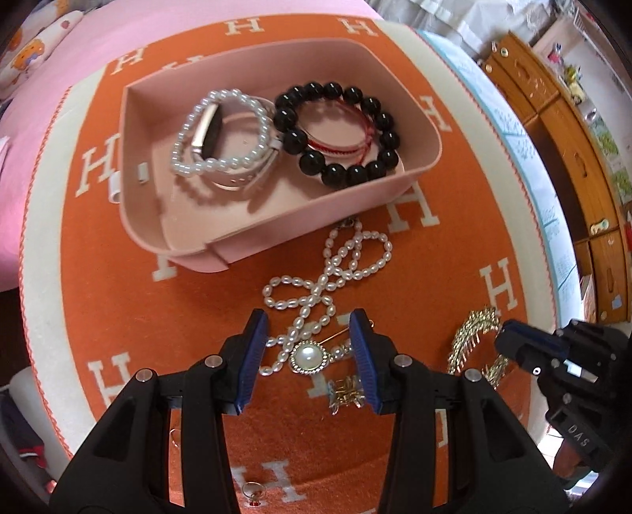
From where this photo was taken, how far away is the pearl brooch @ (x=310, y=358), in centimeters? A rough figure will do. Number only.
12
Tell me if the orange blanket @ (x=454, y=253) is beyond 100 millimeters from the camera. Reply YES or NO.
YES
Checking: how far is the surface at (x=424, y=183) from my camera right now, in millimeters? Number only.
163
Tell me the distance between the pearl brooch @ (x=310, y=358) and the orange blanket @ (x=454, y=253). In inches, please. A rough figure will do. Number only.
5
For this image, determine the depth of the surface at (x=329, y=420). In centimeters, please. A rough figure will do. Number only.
12
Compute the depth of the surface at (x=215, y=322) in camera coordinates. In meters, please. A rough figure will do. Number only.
0.12
